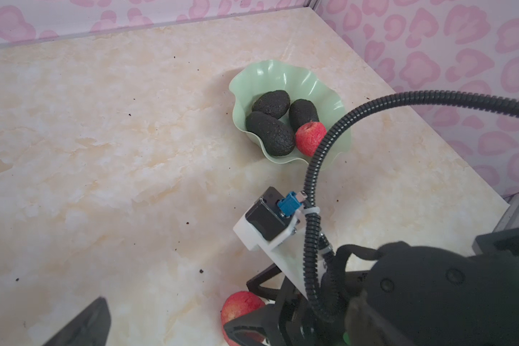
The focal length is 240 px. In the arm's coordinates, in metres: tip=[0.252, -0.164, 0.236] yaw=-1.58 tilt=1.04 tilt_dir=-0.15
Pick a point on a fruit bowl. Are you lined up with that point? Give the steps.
Fruit bowl: at (267, 75)
Where the gripper would land if lowered vertically: (179, 328)
Error right in the picture ≈ 0.129 m
Error up in the picture ≈ 0.391 m
Picture right, in the arm's axes = (cos(yaw), sin(yaw)) = (cos(-1.58), sin(-1.58)) = (-0.009, -1.000)
Picture up, in the arm's axes = (-sin(yaw), cos(yaw)) = (1.000, -0.009)
Move = error right × picture right + error up × picture up = 0.129 × (-0.009, -1.000) + 0.391 × (1.000, -0.009) = (0.390, -0.133) m
New position = tip + move = (0.252, -0.164) + (0.390, -0.133) = (0.642, -0.297) m
Distance to move = √(0.390² + (-0.133)²) = 0.412 m
Lined up (within 0.02 m)? 0.412 ≥ 0.02, so no
